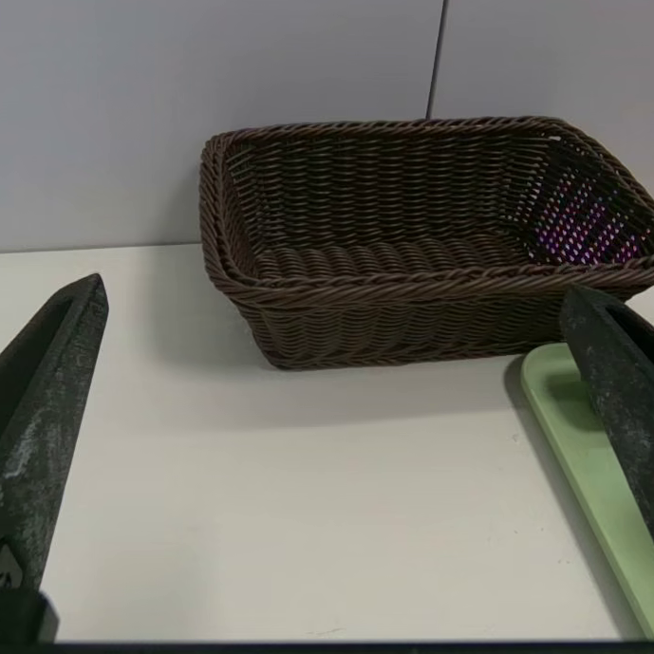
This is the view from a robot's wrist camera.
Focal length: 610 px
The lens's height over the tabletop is 30.8 cm.
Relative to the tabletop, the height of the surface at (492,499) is 0.0 cm.
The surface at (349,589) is 0.0 cm above the tabletop.
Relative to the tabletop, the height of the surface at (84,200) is 4.9 cm.
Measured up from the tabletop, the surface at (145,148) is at 9.3 cm.
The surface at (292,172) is 7.6 cm above the tabletop.
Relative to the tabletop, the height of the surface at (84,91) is 14.0 cm.
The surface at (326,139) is 10.1 cm above the tabletop.
